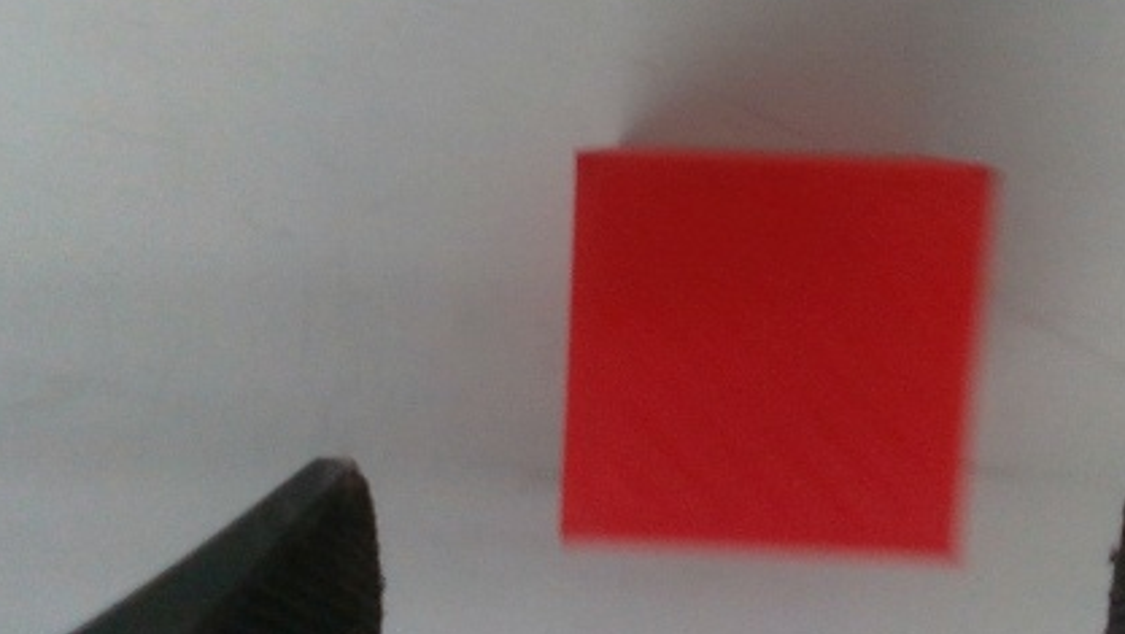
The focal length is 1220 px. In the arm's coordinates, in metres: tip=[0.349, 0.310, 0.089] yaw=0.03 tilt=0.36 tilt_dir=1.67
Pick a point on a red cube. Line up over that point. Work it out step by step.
Red cube: pixel (775, 300)
Where the gripper would land: (730, 509)
Gap right in the picture ≈ 0.005 m
Gap up in the picture ≈ 0.025 m
Picture right, in the arm's axes = (cos(yaw), sin(yaw)) = (cos(0.03), sin(0.03)) = (1.000, 0.030)
Picture up, in the arm's axes = (-sin(yaw), cos(yaw)) = (-0.030, 1.000)
Move = gap right × picture right + gap up × picture up = 0.005 × (1.000, 0.030) + 0.025 × (-0.030, 1.000) = (0.004, 0.025) m
New position = tip + move = (0.349, 0.310) + (0.004, 0.025) = (0.353, 0.335) m
Length of the move = √(0.004² + 0.025²) = 0.025 m
Lined up to begin with (within 0.02 m)? 0.025 ≥ 0.02, so no
